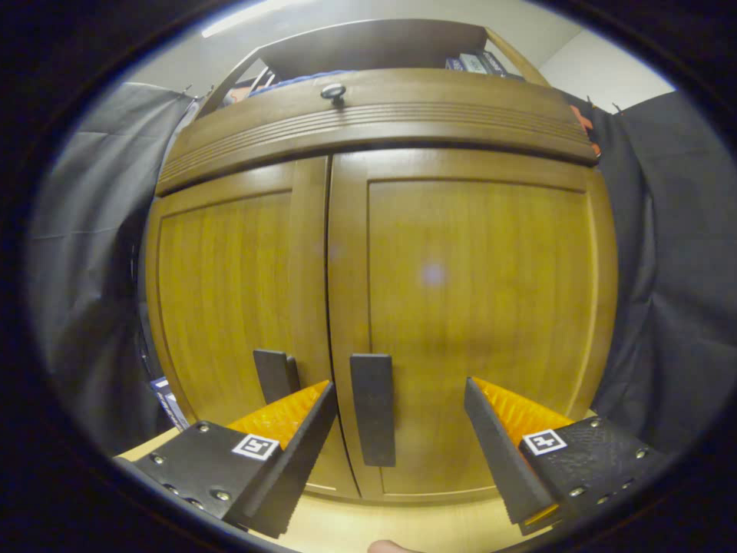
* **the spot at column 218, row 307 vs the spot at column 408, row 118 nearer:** the spot at column 408, row 118
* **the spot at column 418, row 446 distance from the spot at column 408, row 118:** 14.4 inches
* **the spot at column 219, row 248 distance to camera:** 8.2 inches
